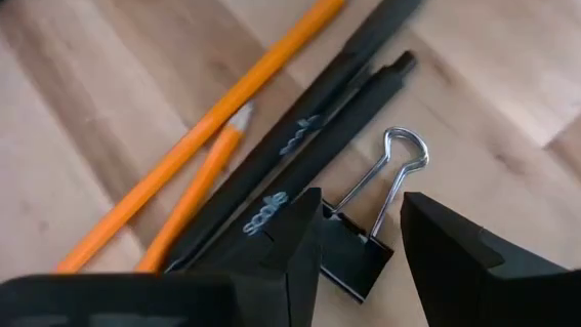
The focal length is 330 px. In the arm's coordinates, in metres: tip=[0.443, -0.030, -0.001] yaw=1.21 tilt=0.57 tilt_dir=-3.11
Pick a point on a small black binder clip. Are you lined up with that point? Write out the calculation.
Small black binder clip: at (354, 258)
Spot straight below the gripper: (368, 199)
Offset right in the picture ≈ -0.005 m
Offset up in the picture ≈ -0.020 m
Picture right, in the arm's axes = (cos(yaw), sin(yaw)) = (cos(1.21), sin(1.21)) = (0.353, 0.936)
Picture up, in the arm's axes = (-sin(yaw), cos(yaw)) = (-0.936, 0.353)
Move = offset right · picture right + offset up · picture up = -0.005 · (0.353, 0.936) + (-0.020) · (-0.936, 0.353) = (0.017, -0.012) m
Target = tip + move = (0.443, -0.030) + (0.017, -0.012) = (0.460, -0.042) m
Length of the move = √(0.017² + (-0.012)²) = 0.021 m
Lined up (within 0.02 m)? 0.021 ≥ 0.02, so no
